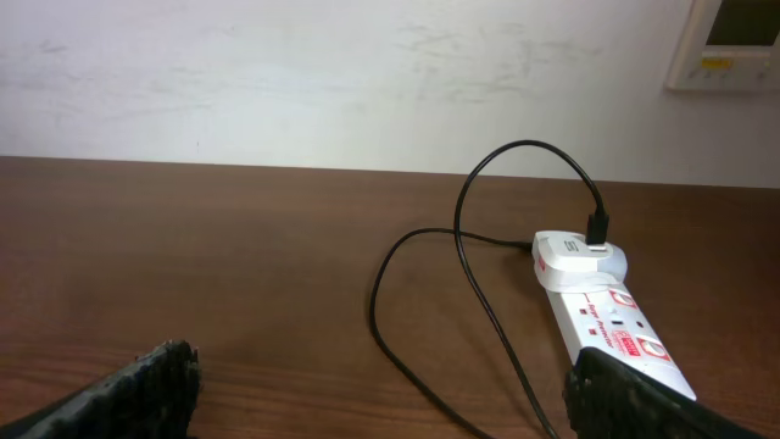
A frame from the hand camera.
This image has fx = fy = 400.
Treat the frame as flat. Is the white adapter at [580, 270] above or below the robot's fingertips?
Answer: The white adapter at [580, 270] appears above the robot's fingertips in the frame.
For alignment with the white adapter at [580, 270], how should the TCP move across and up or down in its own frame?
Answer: You'd move 0.161 m to the right and 0.104 m down.
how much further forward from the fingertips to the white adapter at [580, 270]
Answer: About 0.211 m.
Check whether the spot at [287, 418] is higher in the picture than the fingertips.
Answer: No.
